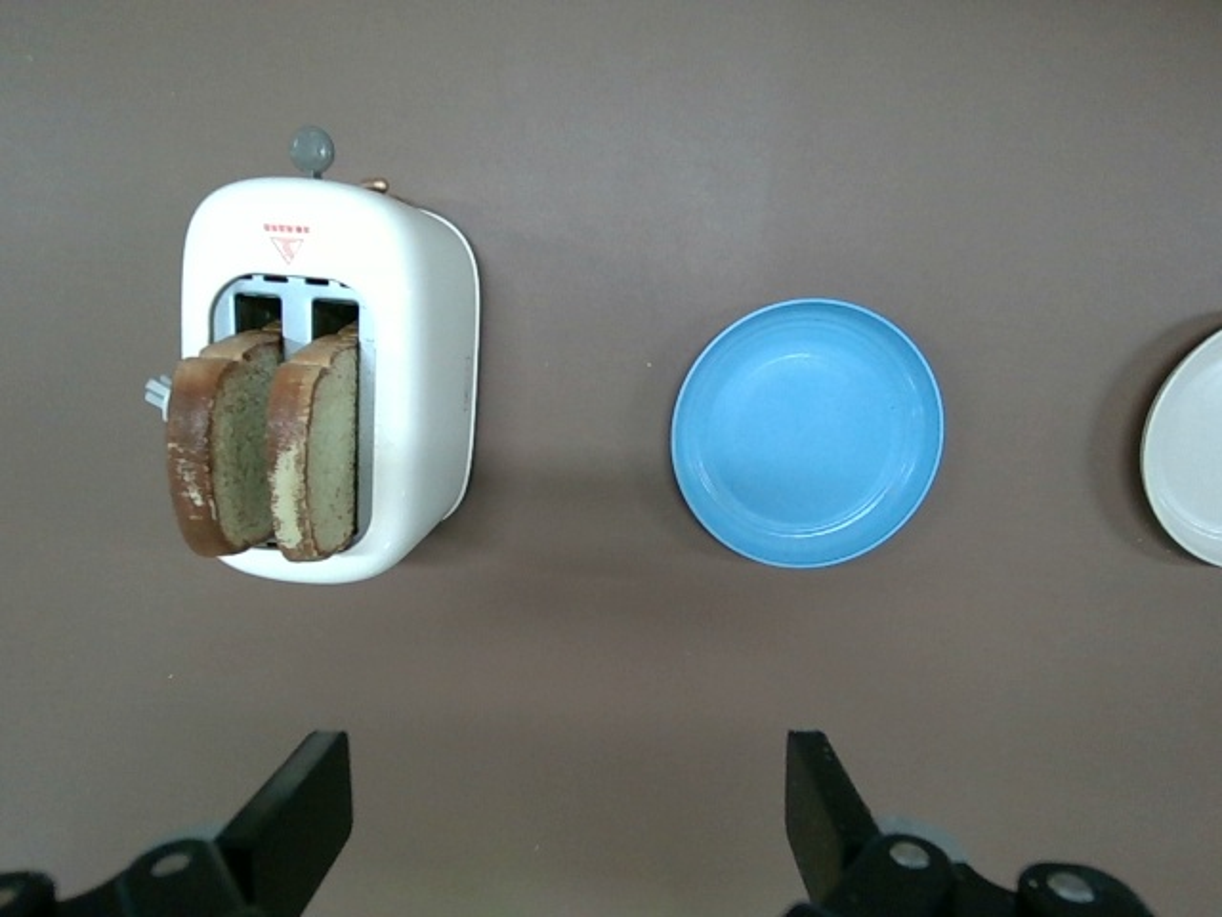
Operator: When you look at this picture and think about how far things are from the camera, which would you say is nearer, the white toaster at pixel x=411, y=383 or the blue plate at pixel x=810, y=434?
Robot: white toaster
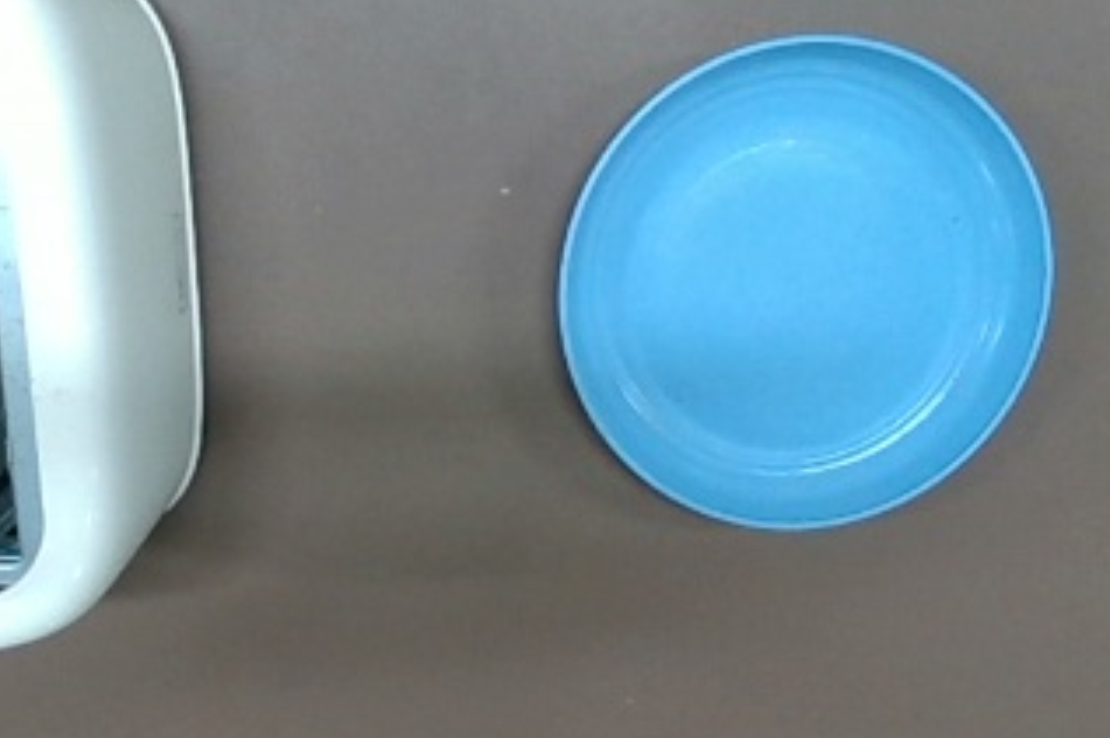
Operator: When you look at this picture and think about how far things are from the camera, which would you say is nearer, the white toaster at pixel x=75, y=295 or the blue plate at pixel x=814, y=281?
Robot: white toaster
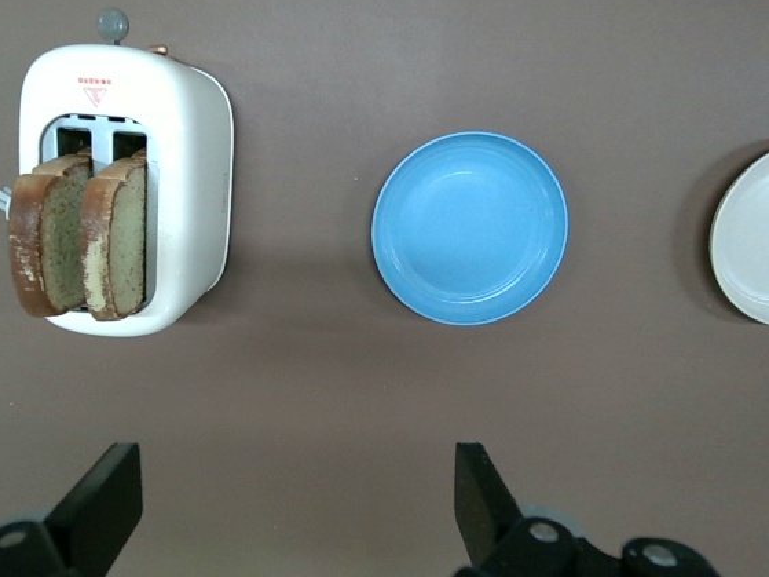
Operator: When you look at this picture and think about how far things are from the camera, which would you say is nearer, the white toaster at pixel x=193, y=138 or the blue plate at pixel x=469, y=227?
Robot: white toaster
